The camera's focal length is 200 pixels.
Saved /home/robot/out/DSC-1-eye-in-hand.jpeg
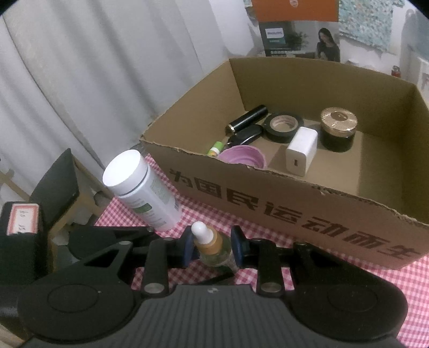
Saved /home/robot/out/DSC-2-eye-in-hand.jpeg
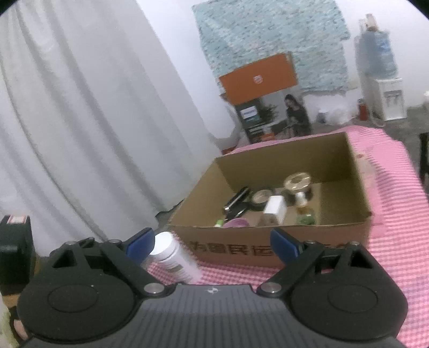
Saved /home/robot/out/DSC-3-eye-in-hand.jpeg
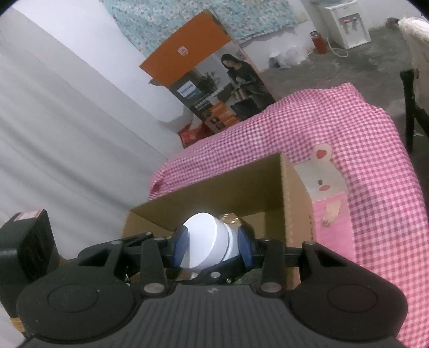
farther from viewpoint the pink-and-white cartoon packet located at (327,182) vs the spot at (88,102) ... The spot at (88,102)
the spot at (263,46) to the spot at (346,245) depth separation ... 109.1 centimetres
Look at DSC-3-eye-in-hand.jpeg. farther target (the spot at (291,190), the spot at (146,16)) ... The spot at (146,16)
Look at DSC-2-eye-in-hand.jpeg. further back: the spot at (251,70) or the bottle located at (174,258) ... The spot at (251,70)
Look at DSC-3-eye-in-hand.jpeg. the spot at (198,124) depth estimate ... 137.6 centimetres
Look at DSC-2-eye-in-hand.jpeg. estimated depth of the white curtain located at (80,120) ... 100.7 centimetres
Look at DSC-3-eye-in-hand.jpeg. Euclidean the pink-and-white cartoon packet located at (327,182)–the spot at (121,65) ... 152.5 centimetres
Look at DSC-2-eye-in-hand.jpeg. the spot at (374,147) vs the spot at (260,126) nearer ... The spot at (374,147)
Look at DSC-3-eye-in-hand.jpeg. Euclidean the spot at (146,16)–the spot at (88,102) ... 83.0 centimetres
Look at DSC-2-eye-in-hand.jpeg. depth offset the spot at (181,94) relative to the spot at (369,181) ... 110.0 centimetres
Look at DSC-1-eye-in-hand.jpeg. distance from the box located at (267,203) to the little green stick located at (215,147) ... 16.7 centimetres
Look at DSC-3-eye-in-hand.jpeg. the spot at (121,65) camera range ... 119.2 centimetres
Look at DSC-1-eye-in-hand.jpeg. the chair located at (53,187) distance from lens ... 60.1 centimetres
